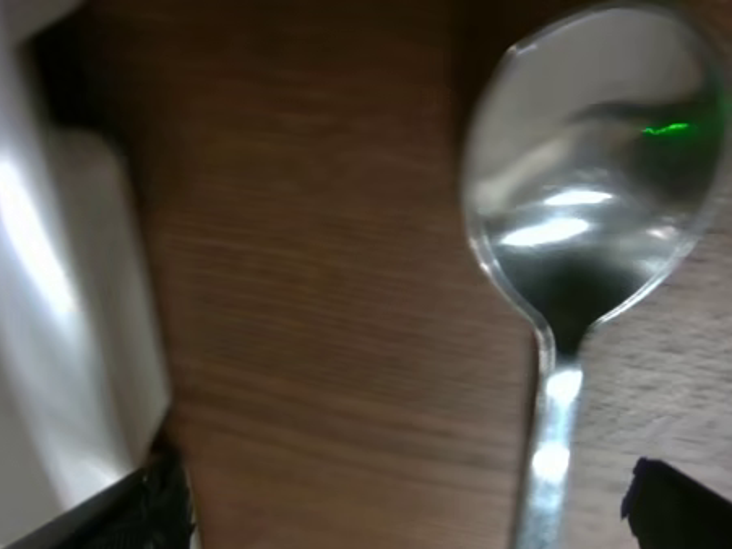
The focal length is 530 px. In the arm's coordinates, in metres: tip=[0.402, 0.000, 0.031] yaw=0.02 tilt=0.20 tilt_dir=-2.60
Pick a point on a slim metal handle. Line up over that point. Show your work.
Slim metal handle: pixel (559, 432)
Going straight down, the gripper lands at: (436, 352)
Gap right in the image ≈ 0.033 m
Gap up in the image ≈ -0.021 m
Image right, in the arm's axes = (cos(yaw), sin(yaw)) = (cos(0.02), sin(0.02)) = (1.000, 0.020)
Image up, in the arm's axes = (-sin(yaw), cos(yaw)) = (-0.020, 1.000)
Move = gap right × image right + gap up × image up = 0.033 × (1.000, 0.020) + (-0.021) × (-0.020, 1.000) = (0.033, -0.020) m
Goal = tip + move = (0.402, 0.000) + (0.033, -0.020) = (0.435, -0.020) m
Length of the move = √(0.033² + (-0.020)²) = 0.039 m
Lined up before the move (within 0.02 m)? 0.039 ≥ 0.02, so no
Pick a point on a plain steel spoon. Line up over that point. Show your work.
Plain steel spoon: pixel (598, 138)
Going straight down, the gripper lands at: (436, 352)
Gap right in the image ≈ 0.028 m
Gap up in the image ≈ 0.053 m
Image right, in the arm's axes = (cos(yaw), sin(yaw)) = (cos(0.02), sin(0.02)) = (1.000, 0.020)
Image up, in the arm's axes = (-sin(yaw), cos(yaw)) = (-0.020, 1.000)
Move = gap right × image right + gap up × image up = 0.028 × (1.000, 0.020) + 0.053 × (-0.020, 1.000) = (0.027, 0.054) m
Goal = tip + move = (0.402, 0.000) + (0.027, 0.054) = (0.429, 0.054) m
Length of the move = √(0.027² + 0.054²) = 0.060 m
Lined up before the move (within 0.02 m)? 0.060 ≥ 0.02, so no
